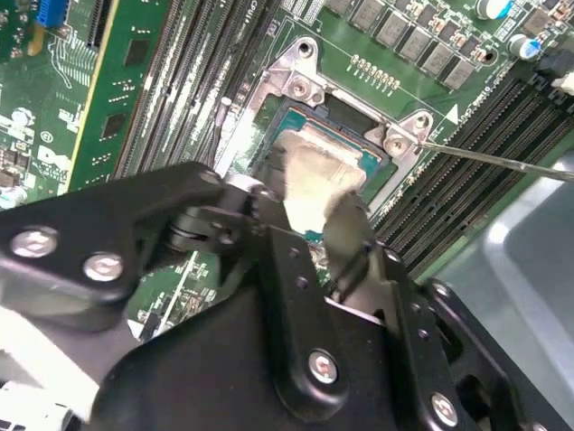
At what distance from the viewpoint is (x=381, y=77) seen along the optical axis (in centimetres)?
13.8

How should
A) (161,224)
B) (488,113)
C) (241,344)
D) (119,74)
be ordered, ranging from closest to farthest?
(241,344)
(161,224)
(119,74)
(488,113)

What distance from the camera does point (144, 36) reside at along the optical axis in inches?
4.73

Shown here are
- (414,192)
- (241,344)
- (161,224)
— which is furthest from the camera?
(414,192)

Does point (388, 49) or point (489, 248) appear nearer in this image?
point (388, 49)

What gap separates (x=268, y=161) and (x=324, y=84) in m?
0.037

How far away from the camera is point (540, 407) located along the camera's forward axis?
8.4 centimetres

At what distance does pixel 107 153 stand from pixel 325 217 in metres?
0.094

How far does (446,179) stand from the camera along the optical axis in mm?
161

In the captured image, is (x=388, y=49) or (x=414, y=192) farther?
(x=414, y=192)

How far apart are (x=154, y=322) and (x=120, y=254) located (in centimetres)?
17.6

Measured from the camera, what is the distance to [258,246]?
0.094 meters

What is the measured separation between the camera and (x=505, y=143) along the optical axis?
0.150 metres

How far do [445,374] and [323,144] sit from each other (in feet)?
0.318

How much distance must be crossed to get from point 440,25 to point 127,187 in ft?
0.393

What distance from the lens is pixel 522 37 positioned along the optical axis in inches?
5.00

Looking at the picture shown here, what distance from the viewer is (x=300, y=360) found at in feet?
0.199

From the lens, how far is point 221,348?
0.064m

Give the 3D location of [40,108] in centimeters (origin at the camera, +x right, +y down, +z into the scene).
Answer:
(-10.5, -4.6, 15.1)

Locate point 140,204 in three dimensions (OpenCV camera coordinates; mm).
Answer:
(-34, -3, 83)

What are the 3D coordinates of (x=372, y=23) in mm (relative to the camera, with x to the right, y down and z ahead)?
(31, -69, 127)

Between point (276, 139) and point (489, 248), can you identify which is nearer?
point (276, 139)

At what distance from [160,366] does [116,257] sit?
0.022 metres
